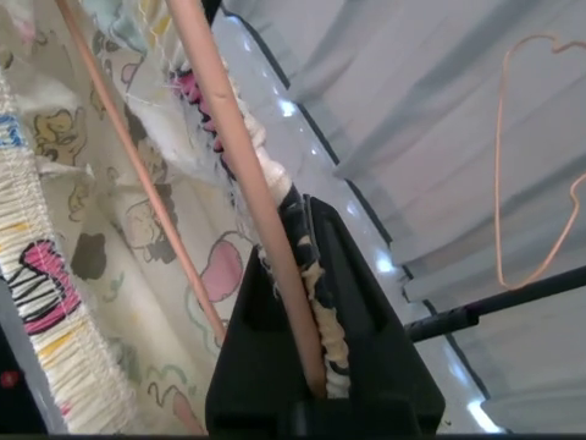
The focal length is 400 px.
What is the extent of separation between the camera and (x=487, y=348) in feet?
4.715

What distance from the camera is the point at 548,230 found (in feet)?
3.729

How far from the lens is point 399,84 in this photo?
4.577 ft

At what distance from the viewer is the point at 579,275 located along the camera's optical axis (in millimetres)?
484

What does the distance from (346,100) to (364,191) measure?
36.5 cm

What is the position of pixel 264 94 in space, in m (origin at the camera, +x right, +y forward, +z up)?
(-0.125, 1.681, 0.533)

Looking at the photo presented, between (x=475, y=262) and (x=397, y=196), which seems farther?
(x=397, y=196)

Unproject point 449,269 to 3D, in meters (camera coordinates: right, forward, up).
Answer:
(0.526, 1.375, -0.167)

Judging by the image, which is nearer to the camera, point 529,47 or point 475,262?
point 529,47

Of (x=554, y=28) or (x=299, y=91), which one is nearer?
(x=554, y=28)

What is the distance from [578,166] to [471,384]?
0.848 metres

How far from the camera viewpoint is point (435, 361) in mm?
1457

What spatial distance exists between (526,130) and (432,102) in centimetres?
30.2

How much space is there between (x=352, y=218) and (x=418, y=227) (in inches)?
9.72

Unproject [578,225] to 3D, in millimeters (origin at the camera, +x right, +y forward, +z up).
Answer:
(735, 1069, -14)

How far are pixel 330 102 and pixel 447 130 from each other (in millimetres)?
502

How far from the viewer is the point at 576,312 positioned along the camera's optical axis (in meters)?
1.195

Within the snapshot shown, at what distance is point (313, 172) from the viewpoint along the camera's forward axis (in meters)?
1.605

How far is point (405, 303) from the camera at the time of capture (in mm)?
1512

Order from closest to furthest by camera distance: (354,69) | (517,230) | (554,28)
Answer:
(554,28) → (517,230) → (354,69)

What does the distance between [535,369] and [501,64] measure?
96.3 centimetres

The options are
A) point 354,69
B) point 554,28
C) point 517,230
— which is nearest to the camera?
point 554,28

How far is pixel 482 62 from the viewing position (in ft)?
3.893
